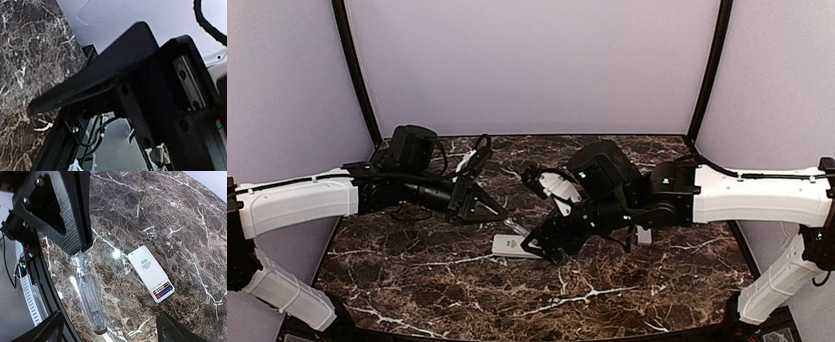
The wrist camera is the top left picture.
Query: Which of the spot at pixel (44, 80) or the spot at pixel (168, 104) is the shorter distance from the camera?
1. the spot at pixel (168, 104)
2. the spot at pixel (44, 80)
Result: 1
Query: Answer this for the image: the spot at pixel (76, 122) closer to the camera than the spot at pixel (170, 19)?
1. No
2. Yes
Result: 2
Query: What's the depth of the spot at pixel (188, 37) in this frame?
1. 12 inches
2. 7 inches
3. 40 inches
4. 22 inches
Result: 2
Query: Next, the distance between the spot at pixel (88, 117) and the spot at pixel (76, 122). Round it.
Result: 2 inches
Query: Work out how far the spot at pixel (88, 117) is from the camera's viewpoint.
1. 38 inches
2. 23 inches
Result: 2
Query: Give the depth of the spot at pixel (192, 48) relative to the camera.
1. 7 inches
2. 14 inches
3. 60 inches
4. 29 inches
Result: 1
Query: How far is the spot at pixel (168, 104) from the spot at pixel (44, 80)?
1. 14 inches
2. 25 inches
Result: 1
